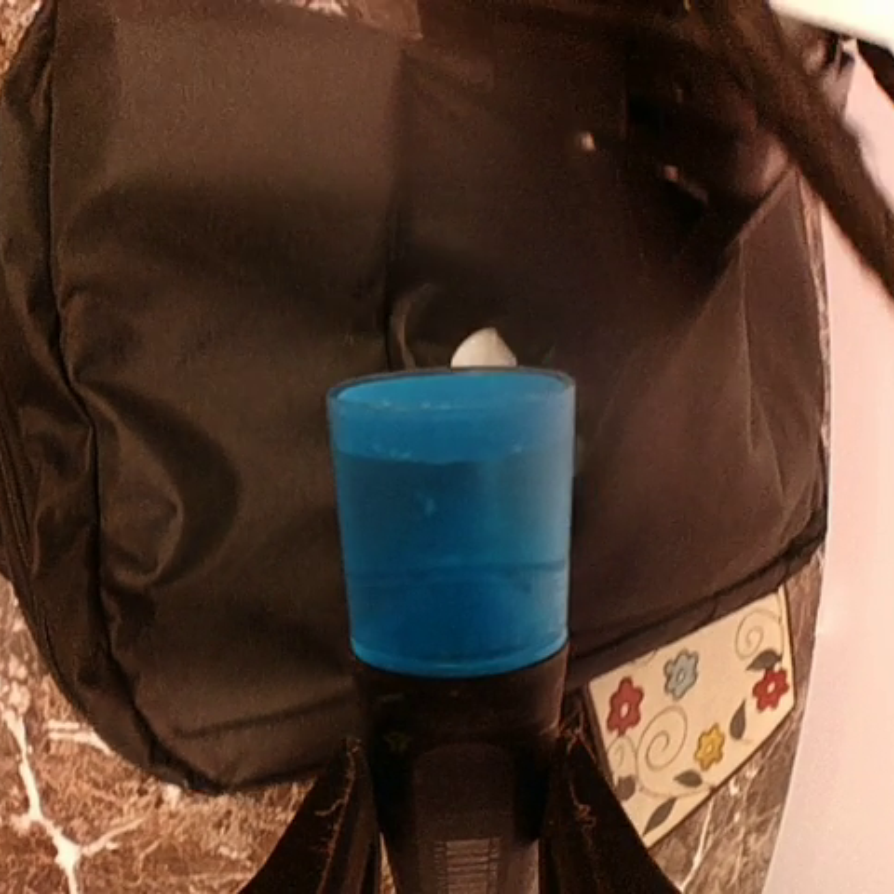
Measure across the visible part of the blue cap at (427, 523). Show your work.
True size: about 2.6 cm
Opposite edges: (341, 523), (568, 523)
Size in pixels = 568 - 341 = 227 px
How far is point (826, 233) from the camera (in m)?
0.56
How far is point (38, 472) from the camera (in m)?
0.17
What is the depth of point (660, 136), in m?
0.09
